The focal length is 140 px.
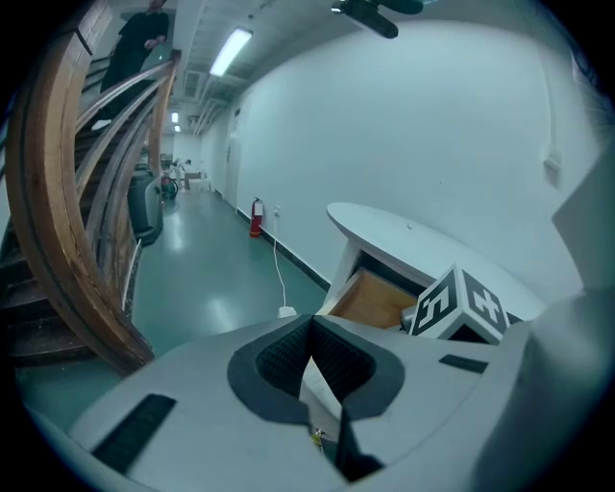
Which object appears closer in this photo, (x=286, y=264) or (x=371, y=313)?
(x=371, y=313)

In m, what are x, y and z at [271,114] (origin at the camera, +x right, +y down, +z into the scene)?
(-0.424, -1.444, 1.286)

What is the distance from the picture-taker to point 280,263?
135.4 cm

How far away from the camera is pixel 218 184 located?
297.9cm

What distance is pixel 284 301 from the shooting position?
3.266ft

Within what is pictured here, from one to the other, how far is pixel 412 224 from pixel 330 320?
0.56 meters

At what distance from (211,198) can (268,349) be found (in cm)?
355.5

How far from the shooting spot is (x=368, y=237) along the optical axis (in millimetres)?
221

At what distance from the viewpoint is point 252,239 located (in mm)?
1638

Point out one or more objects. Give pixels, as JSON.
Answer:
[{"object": "wooden staircase", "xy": [68, 240]}]

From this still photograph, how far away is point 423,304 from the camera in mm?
119

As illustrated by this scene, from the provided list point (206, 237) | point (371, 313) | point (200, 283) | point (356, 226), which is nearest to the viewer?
point (356, 226)

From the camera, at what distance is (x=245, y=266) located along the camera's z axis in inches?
48.19

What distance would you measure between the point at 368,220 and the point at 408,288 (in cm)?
23.1

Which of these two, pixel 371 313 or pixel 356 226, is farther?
pixel 371 313

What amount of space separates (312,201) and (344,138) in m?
0.50

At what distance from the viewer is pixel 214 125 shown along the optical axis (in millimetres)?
3009

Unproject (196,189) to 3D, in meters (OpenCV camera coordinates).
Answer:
(-2.928, -1.397, 3.097)
